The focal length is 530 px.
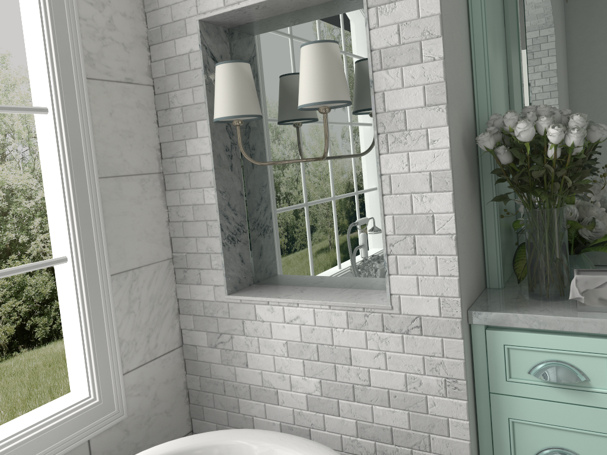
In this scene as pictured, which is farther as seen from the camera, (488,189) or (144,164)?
(144,164)

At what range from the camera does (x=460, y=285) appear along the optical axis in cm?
165

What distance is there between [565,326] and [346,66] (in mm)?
1139

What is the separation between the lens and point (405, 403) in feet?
5.83

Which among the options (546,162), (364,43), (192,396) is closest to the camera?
(546,162)

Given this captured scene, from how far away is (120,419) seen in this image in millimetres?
1972

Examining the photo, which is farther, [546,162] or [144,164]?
[144,164]

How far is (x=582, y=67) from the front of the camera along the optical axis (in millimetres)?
2092

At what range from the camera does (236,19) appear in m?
2.07

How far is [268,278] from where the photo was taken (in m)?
2.23

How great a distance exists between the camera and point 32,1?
1.78 meters

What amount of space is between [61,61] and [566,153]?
1726 mm

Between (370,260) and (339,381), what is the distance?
1.50 feet

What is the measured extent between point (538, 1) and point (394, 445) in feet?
5.95

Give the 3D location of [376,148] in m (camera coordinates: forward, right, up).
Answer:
(1.72, 0.24, 0.19)

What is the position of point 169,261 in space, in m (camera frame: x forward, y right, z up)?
(2.23, -0.57, -0.24)

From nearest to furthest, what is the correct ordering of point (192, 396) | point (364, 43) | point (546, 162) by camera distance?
point (546, 162), point (364, 43), point (192, 396)

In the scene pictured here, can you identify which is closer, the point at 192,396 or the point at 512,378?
the point at 512,378

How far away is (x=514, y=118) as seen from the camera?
5.43ft

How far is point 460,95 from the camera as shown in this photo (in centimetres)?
175

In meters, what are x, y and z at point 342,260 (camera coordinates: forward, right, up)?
(2.04, 0.15, -0.22)

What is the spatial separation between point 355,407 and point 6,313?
6.30 metres

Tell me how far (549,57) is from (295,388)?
5.47 feet
